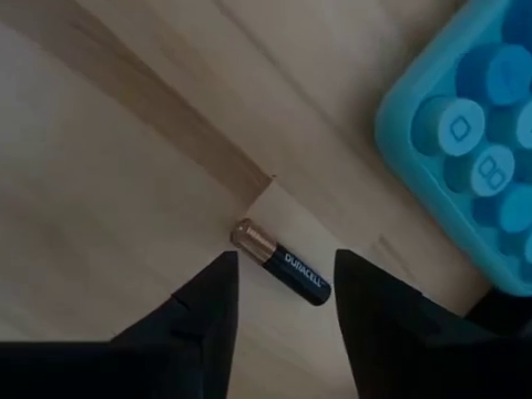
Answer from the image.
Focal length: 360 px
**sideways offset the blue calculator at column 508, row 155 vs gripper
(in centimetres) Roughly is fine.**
right: 7 centimeters

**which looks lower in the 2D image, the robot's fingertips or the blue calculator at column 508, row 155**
the robot's fingertips

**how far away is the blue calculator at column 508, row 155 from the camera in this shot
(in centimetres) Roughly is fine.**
approx. 10 centimeters

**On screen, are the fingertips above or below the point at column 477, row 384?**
above

